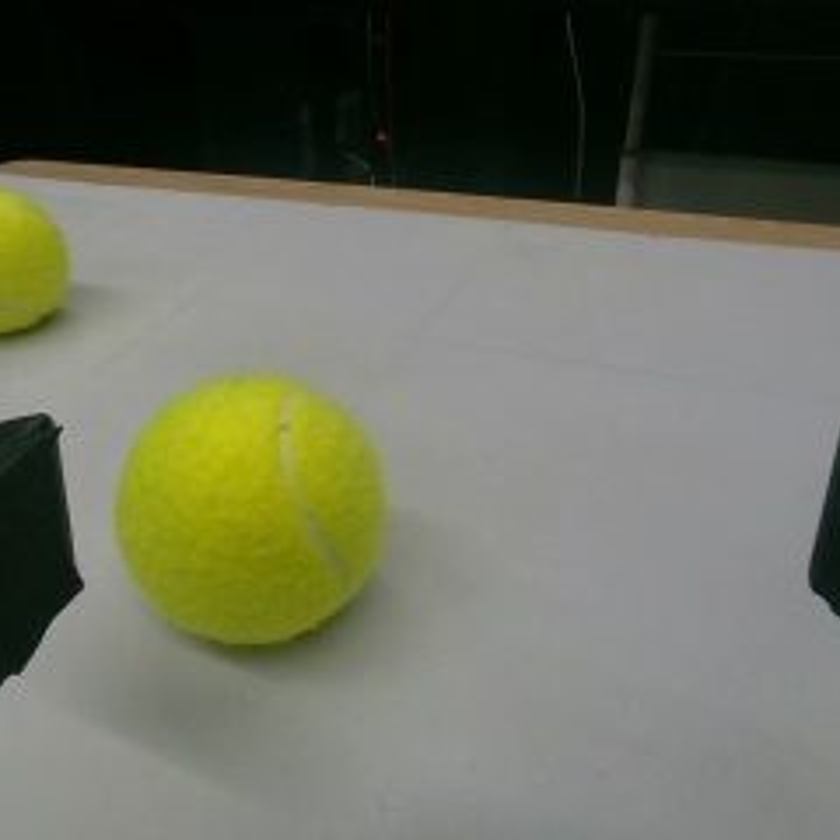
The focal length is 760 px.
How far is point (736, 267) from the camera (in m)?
0.377
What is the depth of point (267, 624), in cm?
17.2
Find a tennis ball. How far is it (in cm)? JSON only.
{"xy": [250, 505], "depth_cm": 16.1}
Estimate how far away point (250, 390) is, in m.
0.177
